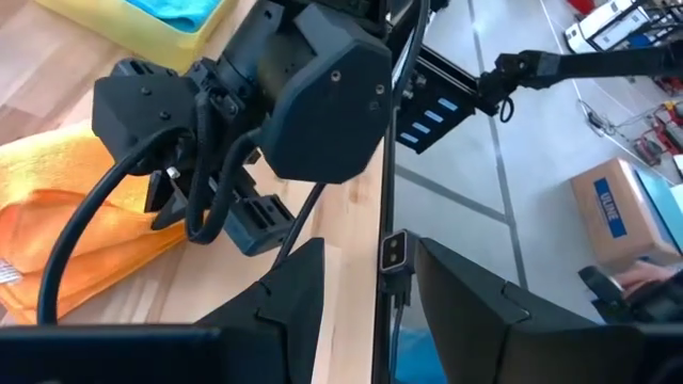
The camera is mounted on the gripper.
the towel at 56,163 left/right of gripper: left
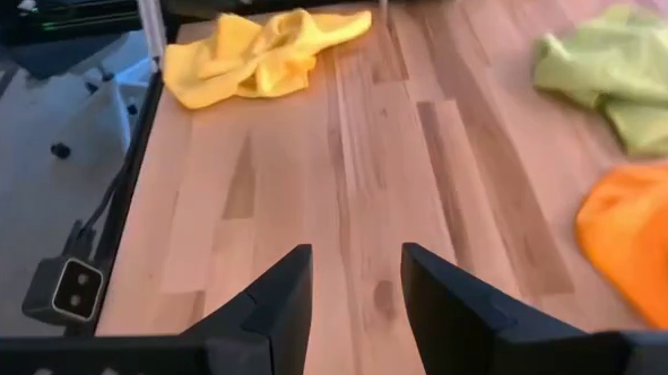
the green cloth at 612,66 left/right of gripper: right
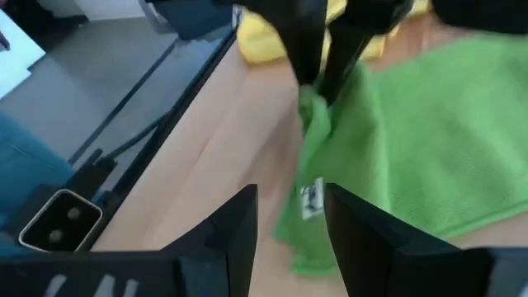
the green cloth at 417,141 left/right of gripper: right
